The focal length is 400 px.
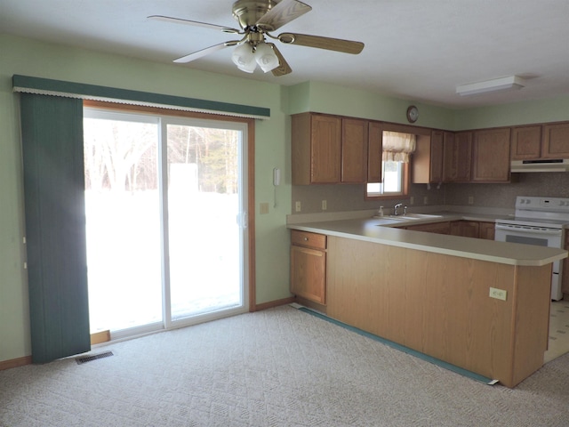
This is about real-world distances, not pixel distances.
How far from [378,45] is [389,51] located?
0.56 feet

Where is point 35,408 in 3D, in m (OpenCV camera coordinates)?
(-1.52, 1.19, 2.46)

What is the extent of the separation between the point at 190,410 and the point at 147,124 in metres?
2.31

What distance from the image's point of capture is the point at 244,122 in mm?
4004

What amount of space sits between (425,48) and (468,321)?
2029mm

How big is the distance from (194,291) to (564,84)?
14.2 ft

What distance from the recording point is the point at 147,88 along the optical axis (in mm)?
3385

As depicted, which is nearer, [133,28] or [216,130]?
[133,28]

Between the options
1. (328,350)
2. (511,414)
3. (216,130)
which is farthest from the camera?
(216,130)

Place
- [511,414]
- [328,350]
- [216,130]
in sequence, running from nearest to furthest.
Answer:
[511,414] < [328,350] < [216,130]

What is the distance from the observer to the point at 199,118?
12.2ft

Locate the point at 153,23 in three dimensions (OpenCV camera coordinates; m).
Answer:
(-0.83, -1.20, 2.54)

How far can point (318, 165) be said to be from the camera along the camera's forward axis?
4.22 m

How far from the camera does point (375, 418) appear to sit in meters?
2.36

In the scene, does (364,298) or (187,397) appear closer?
(187,397)

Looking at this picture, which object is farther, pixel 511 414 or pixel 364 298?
pixel 364 298

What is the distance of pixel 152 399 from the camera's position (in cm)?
256

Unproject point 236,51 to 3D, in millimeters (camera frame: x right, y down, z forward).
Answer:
(-260, -871, 2164)

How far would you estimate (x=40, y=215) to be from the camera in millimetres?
2953

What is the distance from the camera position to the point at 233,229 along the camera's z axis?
4.08 m

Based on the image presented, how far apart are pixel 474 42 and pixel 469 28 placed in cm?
30

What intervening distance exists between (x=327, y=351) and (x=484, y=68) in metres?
2.82

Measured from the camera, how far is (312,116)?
13.6 ft
